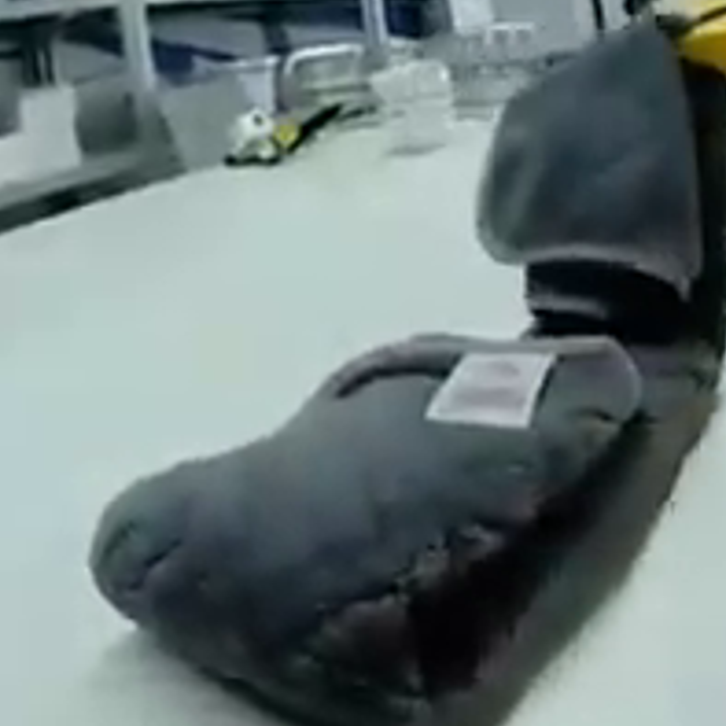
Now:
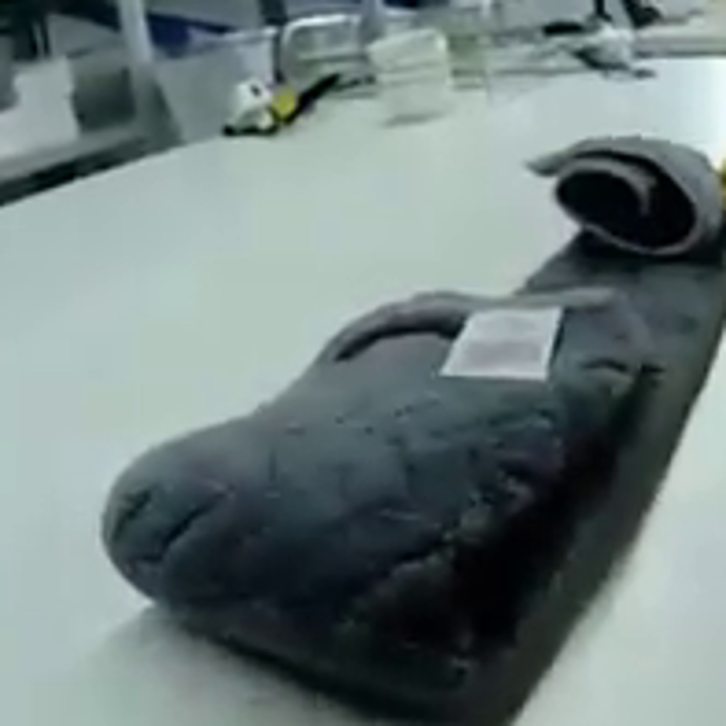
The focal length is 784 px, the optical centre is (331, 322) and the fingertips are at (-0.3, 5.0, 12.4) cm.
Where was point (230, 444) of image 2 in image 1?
[213, 480]
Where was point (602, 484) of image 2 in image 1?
[576, 531]
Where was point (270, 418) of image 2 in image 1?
[257, 455]
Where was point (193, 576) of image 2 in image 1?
[171, 605]
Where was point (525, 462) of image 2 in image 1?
[494, 510]
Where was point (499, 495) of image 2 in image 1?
[462, 541]
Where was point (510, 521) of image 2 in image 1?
[472, 566]
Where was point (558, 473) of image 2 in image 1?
[529, 520]
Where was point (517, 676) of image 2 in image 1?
[480, 712]
